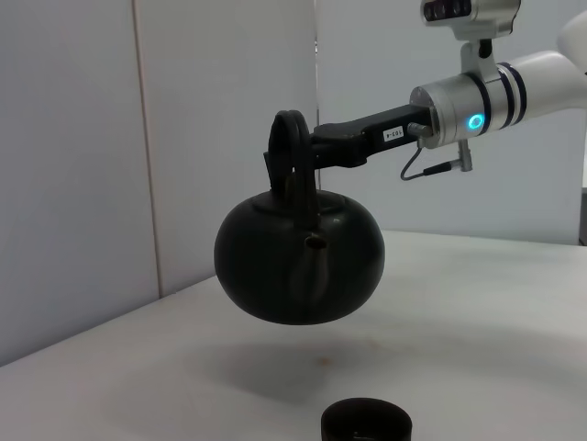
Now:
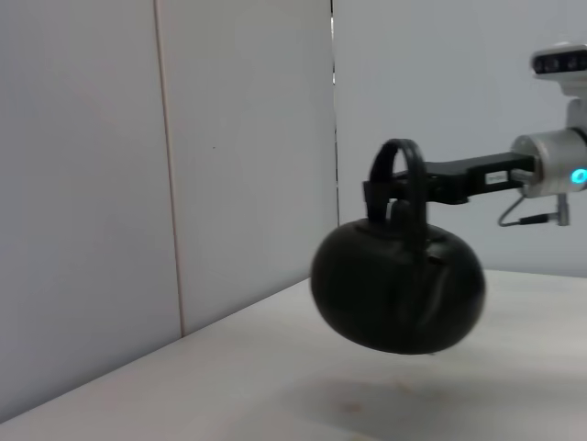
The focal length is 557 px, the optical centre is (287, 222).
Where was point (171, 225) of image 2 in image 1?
[147, 187]
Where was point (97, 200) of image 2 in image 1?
[71, 159]
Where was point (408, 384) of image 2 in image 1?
[379, 340]
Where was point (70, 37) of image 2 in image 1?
out of view
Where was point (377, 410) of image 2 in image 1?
[347, 364]
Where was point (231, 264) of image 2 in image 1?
[210, 227]
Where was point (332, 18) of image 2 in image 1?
out of view
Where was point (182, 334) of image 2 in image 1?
[160, 296]
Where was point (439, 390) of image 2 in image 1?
[409, 345]
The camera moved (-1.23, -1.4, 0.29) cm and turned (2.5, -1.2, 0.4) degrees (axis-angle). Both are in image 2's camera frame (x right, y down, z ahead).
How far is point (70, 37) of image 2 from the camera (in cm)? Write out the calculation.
Match in image 1: out of view, so can't triangulate
Depth ≈ 50.2 cm
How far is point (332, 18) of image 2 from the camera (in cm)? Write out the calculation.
Match in image 1: out of view, so can't triangulate
Depth ≈ 91.5 cm
